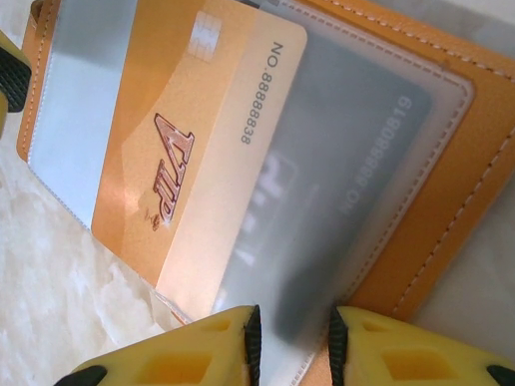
Along the approach direction, how far is the grey card at pixel (365,152) past the fingertips? [millimetres] Use a full sentence.
Answer:
The forward distance from the fingertips along the gripper's pointing direction to the grey card at pixel (365,152) is 7 millimeters.
wrist cam: the grey card at pixel (365,152) above or below the jaws' center line, how far
[millimetres] Use a full sentence.
Answer:
For the arm to point straight at the grey card at pixel (365,152), its up/down shift in the gripper's own frame is 41 millimeters up.
Relative to where the hand is now, is the grey card at pixel (365,152) left or right? Use a full sentence.
Answer:
The lateral correction needed for the grey card at pixel (365,152) is to the right.
